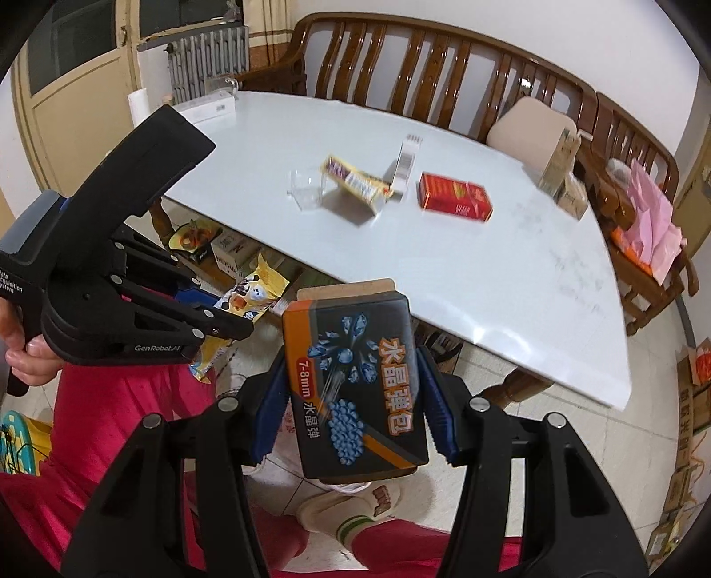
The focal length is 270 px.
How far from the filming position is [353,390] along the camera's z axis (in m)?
0.092

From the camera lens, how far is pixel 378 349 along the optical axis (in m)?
0.096

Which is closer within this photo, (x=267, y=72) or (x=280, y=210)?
(x=280, y=210)

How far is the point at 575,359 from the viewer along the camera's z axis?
0.653 ft

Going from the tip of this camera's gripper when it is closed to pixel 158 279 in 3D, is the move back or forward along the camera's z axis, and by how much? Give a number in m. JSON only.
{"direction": "forward", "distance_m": 0.021}

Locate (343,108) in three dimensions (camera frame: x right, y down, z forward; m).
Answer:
(-0.029, -0.401, 0.530)

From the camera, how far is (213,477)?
0.148 feet

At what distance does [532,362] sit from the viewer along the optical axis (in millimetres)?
200

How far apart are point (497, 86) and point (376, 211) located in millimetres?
1259

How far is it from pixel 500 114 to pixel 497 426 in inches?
56.03

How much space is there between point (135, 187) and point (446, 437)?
130 millimetres

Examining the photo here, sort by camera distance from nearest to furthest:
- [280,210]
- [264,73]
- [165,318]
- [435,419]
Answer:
[435,419] → [165,318] → [280,210] → [264,73]

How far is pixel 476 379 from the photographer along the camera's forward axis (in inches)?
28.26

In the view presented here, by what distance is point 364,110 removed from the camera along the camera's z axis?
0.534 m

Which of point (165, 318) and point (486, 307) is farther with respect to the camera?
point (486, 307)

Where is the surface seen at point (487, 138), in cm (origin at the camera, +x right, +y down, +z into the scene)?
(61.8, -69.5, 105.2)

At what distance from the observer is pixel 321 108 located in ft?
1.722

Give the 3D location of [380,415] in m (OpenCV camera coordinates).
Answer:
(0.008, 0.047, 0.090)

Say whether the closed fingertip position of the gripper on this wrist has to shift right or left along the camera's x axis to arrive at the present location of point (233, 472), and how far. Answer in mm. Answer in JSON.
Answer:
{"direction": "left", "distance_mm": 30}

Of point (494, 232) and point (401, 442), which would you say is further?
point (494, 232)

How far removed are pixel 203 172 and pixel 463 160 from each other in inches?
16.75

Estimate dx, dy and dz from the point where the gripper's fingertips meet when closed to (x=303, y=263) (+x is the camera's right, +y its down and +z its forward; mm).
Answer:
(-50, -57, 123)

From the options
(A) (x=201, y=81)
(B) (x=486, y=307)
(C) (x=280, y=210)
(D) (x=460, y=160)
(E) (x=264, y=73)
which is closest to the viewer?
(B) (x=486, y=307)

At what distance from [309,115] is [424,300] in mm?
475

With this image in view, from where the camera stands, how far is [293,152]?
14.77 inches

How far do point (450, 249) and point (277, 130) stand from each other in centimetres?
38.0

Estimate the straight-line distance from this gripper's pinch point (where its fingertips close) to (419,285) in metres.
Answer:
0.128
